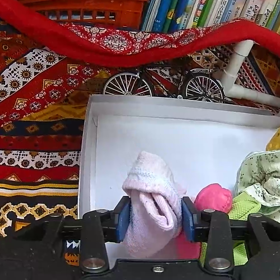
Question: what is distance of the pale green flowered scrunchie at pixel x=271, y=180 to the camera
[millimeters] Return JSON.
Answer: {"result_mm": 176}

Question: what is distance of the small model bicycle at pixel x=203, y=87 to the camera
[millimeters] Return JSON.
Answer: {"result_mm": 296}

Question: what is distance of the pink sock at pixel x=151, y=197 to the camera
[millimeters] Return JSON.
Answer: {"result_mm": 128}

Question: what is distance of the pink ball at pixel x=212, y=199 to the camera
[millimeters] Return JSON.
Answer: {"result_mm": 144}

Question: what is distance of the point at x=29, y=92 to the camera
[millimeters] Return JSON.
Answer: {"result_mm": 254}

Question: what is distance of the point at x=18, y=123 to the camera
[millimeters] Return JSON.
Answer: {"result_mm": 232}

